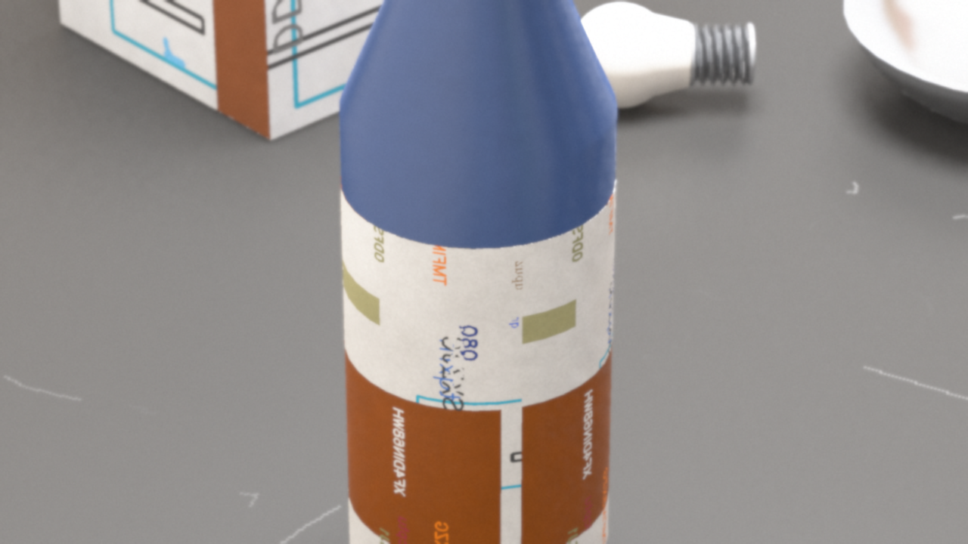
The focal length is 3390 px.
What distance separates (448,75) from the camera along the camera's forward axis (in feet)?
2.055

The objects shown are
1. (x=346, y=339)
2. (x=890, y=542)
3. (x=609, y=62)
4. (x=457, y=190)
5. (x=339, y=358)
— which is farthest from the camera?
(x=609, y=62)

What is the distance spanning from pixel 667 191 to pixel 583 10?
10.3 centimetres

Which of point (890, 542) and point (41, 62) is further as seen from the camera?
point (41, 62)

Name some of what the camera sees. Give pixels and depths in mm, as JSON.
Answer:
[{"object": "bulb", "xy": [665, 52], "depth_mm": 880}]

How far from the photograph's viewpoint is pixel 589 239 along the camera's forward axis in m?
0.648

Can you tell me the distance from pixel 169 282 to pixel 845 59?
209 millimetres

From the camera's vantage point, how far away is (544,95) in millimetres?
630

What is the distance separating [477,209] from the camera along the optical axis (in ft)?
2.075

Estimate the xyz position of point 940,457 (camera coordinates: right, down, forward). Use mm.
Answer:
(102, 41, 754)

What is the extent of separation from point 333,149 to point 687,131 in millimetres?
92

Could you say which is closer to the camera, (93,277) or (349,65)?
(93,277)

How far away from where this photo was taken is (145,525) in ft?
2.400

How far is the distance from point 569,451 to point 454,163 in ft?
0.238

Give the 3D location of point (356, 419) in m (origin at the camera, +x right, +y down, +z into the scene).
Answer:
(-0.025, 0.029, 0.675)

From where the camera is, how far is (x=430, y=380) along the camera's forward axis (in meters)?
0.654

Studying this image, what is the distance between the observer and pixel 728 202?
85.1 centimetres

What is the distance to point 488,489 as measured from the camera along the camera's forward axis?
0.665m
